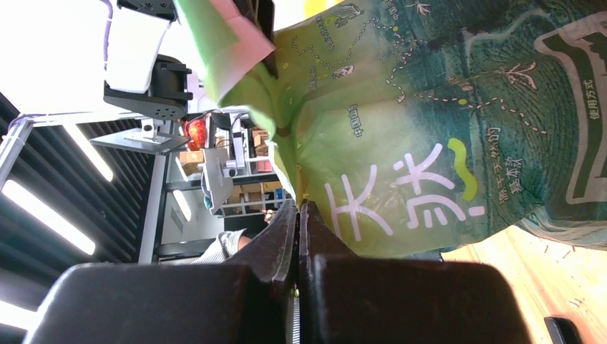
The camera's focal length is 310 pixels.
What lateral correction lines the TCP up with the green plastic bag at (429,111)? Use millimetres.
Measured left/right from the fingertips, the green plastic bag at (429,111) sits 59 mm right.
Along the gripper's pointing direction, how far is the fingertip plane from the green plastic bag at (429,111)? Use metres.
Measured along the approach axis, the fingertips are short of the green plastic bag at (429,111) by 0.018 m.
